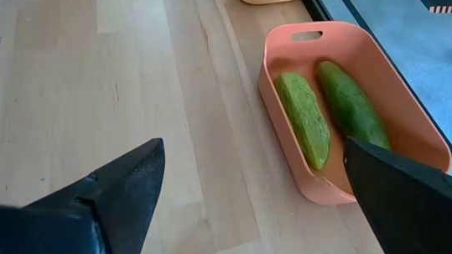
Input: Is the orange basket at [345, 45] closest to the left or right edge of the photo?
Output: right
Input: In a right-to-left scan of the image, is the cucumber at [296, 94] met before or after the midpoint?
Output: before
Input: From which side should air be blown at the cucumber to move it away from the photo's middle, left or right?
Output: left
